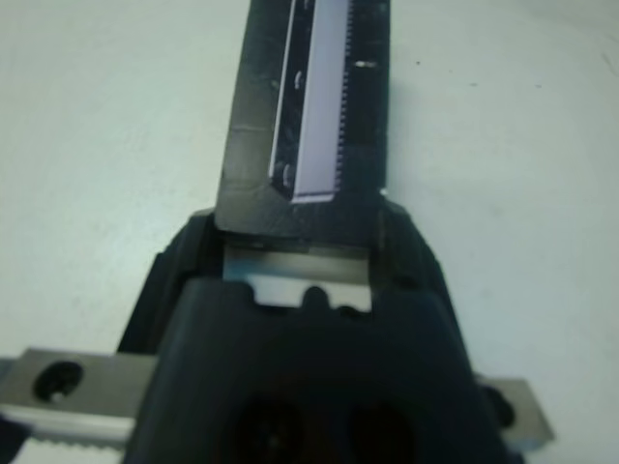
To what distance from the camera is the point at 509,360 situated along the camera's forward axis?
0.101 m

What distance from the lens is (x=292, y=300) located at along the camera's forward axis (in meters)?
0.109

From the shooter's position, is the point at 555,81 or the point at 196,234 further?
the point at 555,81

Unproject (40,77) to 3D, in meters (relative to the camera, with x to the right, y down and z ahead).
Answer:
(-0.153, -0.094, 0.168)

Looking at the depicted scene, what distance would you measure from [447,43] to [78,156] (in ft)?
0.704

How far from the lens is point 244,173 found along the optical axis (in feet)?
0.324

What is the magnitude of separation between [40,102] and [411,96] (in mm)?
208

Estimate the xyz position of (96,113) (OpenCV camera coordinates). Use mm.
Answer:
(-107, -65, 154)

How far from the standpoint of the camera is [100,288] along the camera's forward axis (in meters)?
0.115

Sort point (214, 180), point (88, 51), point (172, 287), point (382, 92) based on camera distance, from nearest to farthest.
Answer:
point (172, 287) < point (382, 92) < point (214, 180) < point (88, 51)

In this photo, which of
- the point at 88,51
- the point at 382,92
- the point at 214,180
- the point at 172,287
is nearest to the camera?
the point at 172,287

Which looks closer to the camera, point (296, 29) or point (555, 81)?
point (296, 29)

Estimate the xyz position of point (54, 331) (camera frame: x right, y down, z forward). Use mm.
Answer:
(-92, 38, 109)

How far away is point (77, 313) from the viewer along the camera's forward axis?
111 mm

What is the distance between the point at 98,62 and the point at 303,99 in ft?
0.486

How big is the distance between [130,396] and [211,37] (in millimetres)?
198

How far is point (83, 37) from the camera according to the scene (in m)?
0.181

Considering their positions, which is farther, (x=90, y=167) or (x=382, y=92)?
(x=90, y=167)

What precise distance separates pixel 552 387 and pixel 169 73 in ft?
0.745

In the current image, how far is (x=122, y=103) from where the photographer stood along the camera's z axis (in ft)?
0.512

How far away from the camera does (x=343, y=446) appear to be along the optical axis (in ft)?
0.124

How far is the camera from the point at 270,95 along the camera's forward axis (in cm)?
10.6

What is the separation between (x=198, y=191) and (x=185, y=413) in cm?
10.7
